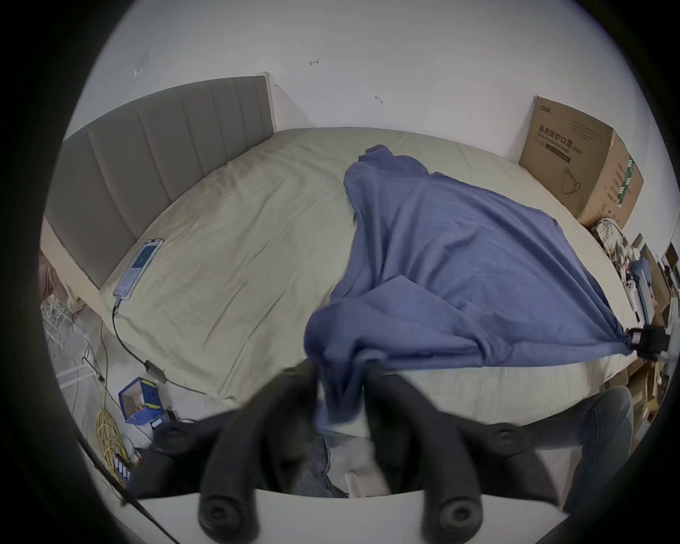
Depth reading at the point at (328, 103)? I need it in centimeters.
About 83.5 cm.
Pick the nearer of the point at (214, 256) and the point at (268, 373).
The point at (268, 373).
Depth reading at the point at (219, 262)? I need it in centimeters.
About 26.5 cm.
Which is closer to the camera if you compare the point at (497, 288) and the point at (180, 379)?
The point at (180, 379).
What's the depth of the point at (175, 327) in this frame? I need it in centimeters.
About 19.4 cm.
Calculate the distance from the point at (497, 288) to the point at (180, 379). I need it in centimeters.
About 41.1 cm.
